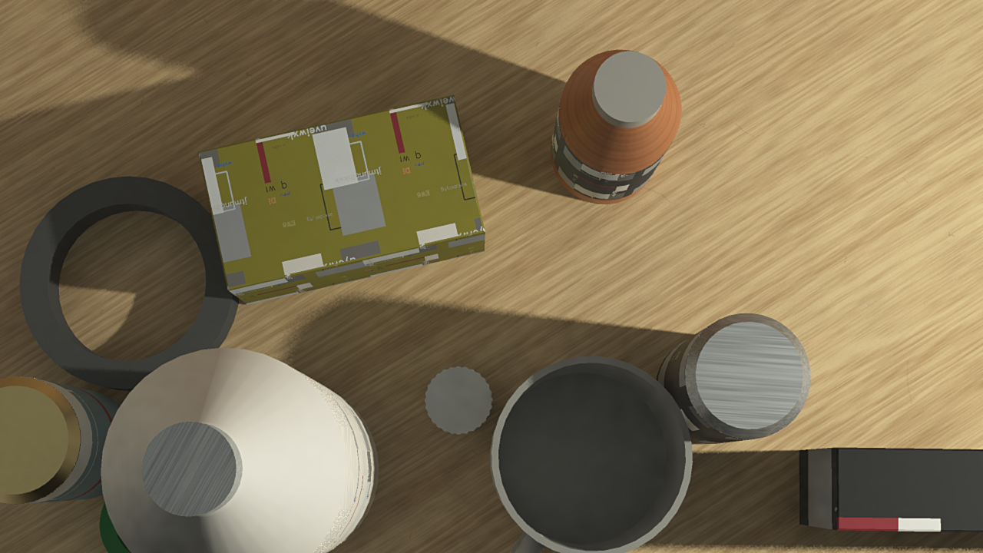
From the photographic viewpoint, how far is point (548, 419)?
88.5 centimetres

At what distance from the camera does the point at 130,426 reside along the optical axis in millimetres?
635

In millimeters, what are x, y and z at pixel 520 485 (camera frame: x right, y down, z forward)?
(14, 102, 881)

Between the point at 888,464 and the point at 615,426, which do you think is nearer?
the point at 888,464

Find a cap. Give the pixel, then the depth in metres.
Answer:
(458,400), 0.873 metres

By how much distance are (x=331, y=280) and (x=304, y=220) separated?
0.058 metres

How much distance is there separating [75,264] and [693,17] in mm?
332

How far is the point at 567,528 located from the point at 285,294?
17.8 cm

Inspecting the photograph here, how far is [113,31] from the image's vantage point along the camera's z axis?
90.7 cm

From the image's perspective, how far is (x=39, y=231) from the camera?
87.2 centimetres

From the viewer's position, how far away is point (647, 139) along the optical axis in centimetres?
78.0

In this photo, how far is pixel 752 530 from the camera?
88.4 centimetres

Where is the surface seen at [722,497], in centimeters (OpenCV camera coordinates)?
(11.3, 10.8, 88.5)

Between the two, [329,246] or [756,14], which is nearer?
[329,246]

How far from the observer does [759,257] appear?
898 millimetres

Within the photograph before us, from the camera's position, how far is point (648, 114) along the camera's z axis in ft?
2.461

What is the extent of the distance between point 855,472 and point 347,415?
0.738 feet
